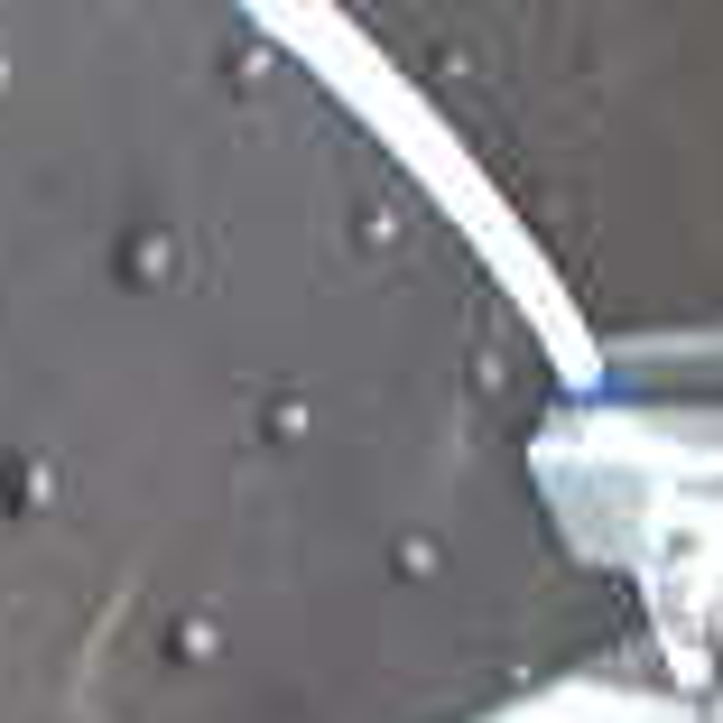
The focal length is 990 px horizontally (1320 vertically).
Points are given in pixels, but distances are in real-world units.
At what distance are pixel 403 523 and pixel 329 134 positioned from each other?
41 millimetres

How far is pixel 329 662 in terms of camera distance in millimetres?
126

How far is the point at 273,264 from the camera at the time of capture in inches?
4.92

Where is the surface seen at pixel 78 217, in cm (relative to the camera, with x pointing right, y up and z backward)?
(-3.2, 1.3, -11.0)

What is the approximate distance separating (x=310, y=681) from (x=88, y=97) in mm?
61

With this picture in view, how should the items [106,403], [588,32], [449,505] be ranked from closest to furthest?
[106,403] → [449,505] → [588,32]

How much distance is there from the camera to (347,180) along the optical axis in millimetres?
132

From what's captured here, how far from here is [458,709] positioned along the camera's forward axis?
0.139 metres

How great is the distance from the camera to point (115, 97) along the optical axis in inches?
4.47

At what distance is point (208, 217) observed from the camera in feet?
0.393

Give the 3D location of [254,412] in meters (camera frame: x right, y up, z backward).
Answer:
(-0.013, -0.005, -0.122)

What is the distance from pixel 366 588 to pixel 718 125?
10.8cm

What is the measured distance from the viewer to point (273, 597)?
12.2cm

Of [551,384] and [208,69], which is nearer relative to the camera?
[208,69]

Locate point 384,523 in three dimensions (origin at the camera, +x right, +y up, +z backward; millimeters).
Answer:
(3, -16, -133)

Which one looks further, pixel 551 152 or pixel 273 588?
pixel 551 152

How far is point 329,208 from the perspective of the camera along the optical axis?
130 mm

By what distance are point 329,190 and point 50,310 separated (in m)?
0.040

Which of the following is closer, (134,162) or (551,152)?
(134,162)

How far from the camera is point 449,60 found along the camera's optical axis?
14.6 centimetres

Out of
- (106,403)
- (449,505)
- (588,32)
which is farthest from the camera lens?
(588,32)
